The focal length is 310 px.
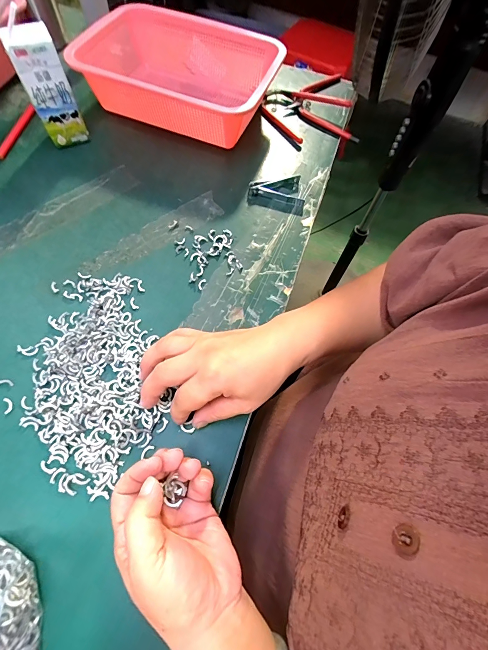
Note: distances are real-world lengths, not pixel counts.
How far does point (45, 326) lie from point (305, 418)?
0.284 m

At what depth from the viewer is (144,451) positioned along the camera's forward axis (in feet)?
0.912

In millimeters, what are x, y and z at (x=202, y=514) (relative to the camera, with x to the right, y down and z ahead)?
(-32, 144, 240)

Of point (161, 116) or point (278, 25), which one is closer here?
point (161, 116)

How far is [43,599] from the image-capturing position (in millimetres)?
230

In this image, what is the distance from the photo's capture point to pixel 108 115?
0.466m

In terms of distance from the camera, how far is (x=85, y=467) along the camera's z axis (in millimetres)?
270

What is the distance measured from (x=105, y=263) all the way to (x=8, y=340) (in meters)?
0.125

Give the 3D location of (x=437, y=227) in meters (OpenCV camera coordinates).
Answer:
(0.186, -0.094, 0.303)

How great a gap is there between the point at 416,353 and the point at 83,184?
0.436 m

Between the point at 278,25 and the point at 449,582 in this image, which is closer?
the point at 449,582

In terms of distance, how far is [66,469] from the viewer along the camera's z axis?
0.880 ft

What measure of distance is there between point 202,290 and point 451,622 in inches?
12.20

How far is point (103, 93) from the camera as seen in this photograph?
1.409ft

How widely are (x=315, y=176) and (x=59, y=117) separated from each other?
0.347 meters

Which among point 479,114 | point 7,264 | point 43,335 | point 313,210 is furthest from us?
point 479,114

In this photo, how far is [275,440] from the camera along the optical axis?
1.146 ft

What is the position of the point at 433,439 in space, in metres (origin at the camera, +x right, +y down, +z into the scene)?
(0.108, 0.065, 0.179)

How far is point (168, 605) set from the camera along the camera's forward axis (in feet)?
0.589

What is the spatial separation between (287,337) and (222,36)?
0.487 meters

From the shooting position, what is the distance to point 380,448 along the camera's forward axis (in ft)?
0.642

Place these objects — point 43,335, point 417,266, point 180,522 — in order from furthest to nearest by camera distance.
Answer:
point 43,335, point 417,266, point 180,522

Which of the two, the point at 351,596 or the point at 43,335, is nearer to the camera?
the point at 351,596
